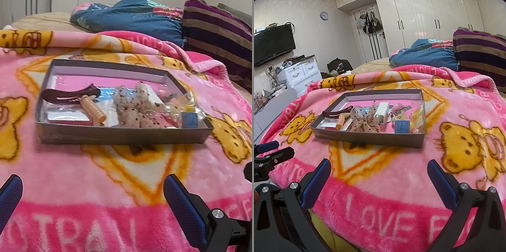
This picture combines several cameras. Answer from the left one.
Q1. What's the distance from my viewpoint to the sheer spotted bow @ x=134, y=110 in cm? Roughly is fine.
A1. 28 cm

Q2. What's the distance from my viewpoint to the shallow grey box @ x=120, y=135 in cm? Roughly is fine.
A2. 24 cm

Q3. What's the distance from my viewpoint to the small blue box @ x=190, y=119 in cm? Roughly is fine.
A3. 30 cm

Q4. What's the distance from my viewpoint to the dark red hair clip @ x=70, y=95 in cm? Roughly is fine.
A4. 27 cm

